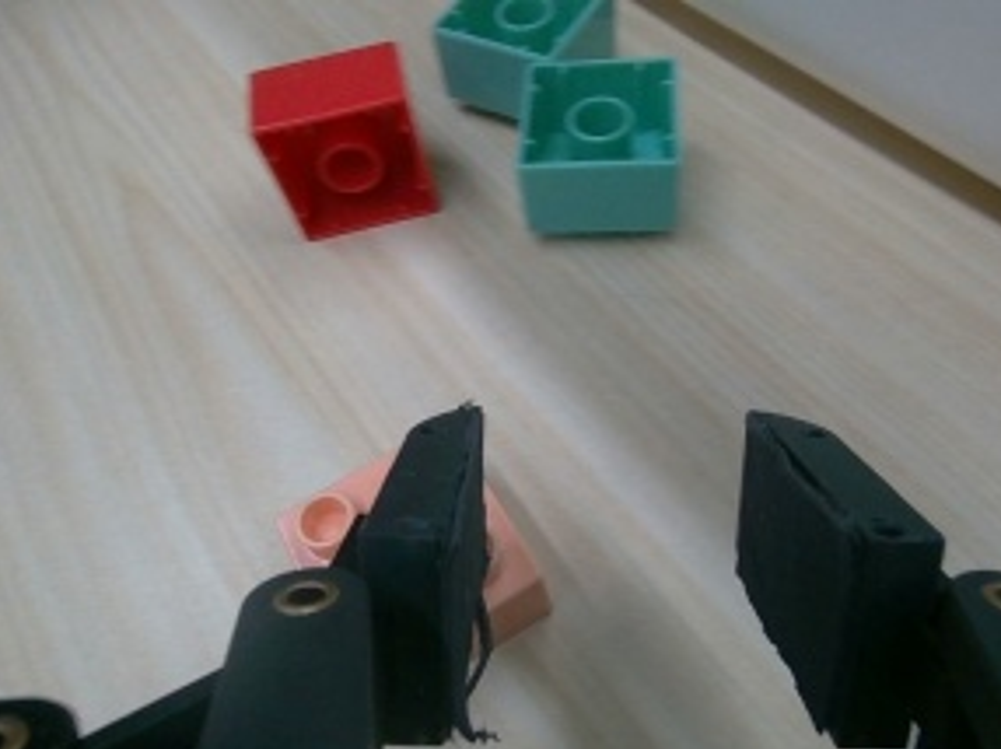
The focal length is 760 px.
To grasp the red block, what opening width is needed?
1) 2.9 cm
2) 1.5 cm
1)

